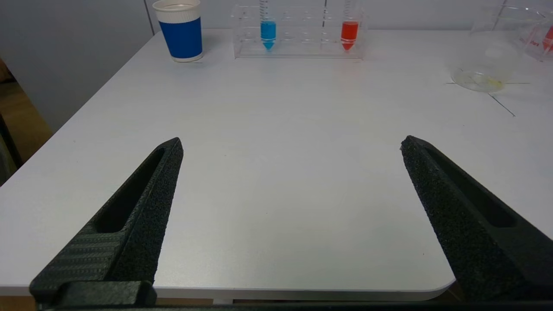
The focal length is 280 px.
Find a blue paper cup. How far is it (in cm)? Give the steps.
Position in the image: (179, 38)
Endpoints: (162, 31), (201, 29)
Size in pixels = sqrt((201 - 162)^2 + (31 - 29)^2) = 39 px
Physical size ≈ 6.5 cm
Distance = focal length * physical size / size in pixels = 280 * 6.5 / 39 = 46.7 cm
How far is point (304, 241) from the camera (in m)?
0.23
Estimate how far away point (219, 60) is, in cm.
51.0
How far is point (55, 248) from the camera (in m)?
0.23
